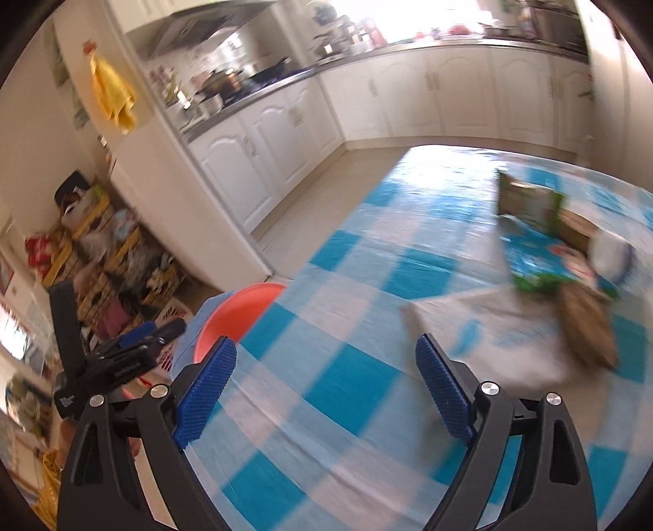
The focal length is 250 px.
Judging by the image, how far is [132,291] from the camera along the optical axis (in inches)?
40.80

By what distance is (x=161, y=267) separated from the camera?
44.70 inches

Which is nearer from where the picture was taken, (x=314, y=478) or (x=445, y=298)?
(x=314, y=478)

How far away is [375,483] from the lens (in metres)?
0.115

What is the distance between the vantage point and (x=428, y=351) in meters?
0.098

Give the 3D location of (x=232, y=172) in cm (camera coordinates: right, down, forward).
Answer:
(-51.8, -52.5, 121.2)

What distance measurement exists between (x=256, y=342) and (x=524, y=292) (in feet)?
0.783

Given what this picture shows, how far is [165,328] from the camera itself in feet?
0.657

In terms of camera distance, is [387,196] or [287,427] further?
[387,196]

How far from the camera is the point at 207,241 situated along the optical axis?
954 millimetres

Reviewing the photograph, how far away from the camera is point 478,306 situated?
160 mm

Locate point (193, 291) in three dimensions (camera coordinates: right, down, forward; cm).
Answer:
(-77.5, 12.1, 129.4)

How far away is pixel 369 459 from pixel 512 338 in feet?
0.412

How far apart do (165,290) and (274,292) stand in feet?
3.712

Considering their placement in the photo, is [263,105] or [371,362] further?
[263,105]

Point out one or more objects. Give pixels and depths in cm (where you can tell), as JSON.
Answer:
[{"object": "blue checked table", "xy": [368, 286], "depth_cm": 22.8}, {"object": "white paper", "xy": [470, 322], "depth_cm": 15.4}, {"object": "brown bag", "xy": [587, 327]}, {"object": "green packet", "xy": [531, 205], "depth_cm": 17.2}]

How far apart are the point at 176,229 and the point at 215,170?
462 millimetres

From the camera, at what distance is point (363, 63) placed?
4.128ft
